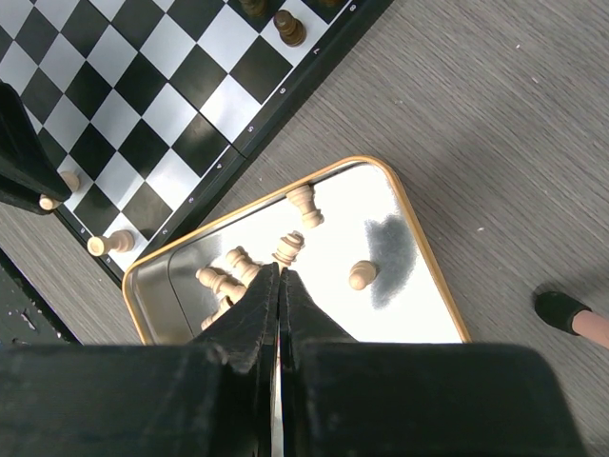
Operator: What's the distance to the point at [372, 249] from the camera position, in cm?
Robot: 27.2 centimetres.
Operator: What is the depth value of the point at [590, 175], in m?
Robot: 0.241 metres.
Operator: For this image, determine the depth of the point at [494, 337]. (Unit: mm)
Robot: 262 millimetres.
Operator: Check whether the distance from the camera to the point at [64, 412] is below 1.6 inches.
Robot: Yes.
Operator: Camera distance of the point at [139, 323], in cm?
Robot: 25.8 centimetres.
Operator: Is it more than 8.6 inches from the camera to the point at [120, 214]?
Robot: Yes.
